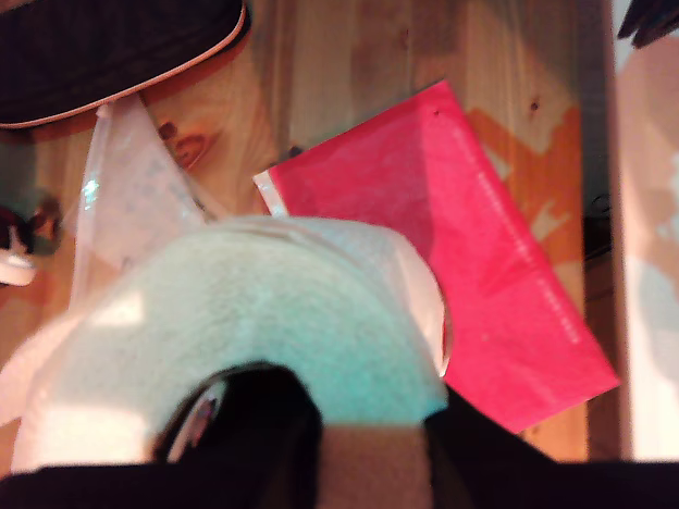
1. Report the depth value at the point at <122, 293>. In mm, please. A rough figure will do. Number only.
102
2. Quick check: how far is the point at <236, 56> from the point at <120, 322>, in mm? A rough figure will do. Number only.
371
3. i need the depth for the point at <236, 56>
In mm, please. A rough figure will do. Number only.
421
4. distance from camera to the point at <645, 236>, in mm? A rough figure will do. Number only.
362
5. How far from the point at <645, 236> is the point at <272, 214>, in mm? A rough figure will do. Number only.
282
